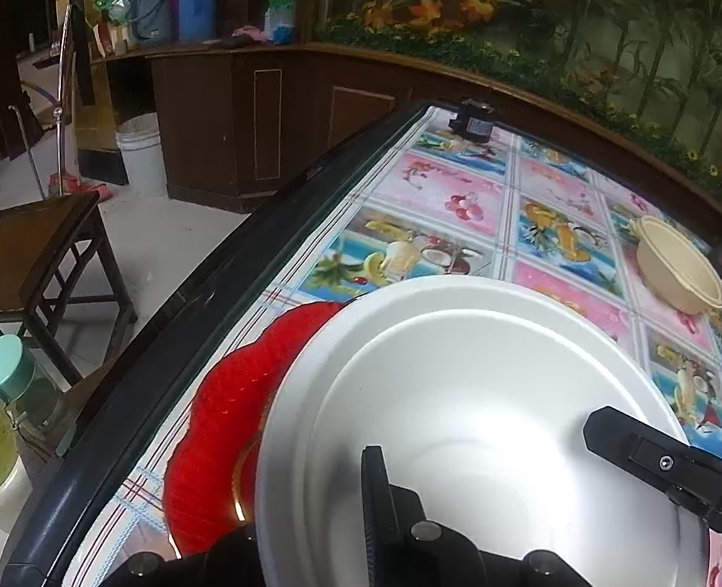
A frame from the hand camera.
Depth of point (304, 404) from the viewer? 9.2 centimetres
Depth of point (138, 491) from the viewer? 14.2 centimetres
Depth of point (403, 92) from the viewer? 119.3 centimetres
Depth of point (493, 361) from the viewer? 14.3 centimetres
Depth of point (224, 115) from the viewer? 127.4 centimetres
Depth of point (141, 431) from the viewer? 16.5 centimetres
